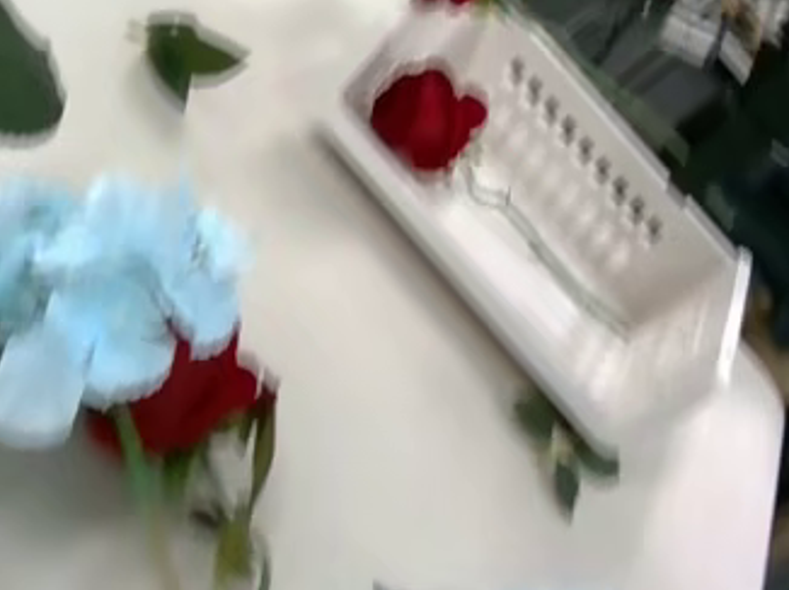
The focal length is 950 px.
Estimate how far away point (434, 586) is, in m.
0.54
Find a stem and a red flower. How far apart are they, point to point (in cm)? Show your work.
Stem: at (144, 477), depth: about 41.6 cm
Red flower: at (427, 122), depth: about 74.9 cm
Gap across the image: about 23.6 cm
Depth gap = 74.9 - 41.6 = 33.3 cm
Distance = sqrt(gap across the image^2 + depth gap^2) = sqrt(23.6^2 + 33.3^2) = 40.8 cm
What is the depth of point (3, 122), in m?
0.53
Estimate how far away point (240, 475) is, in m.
0.49
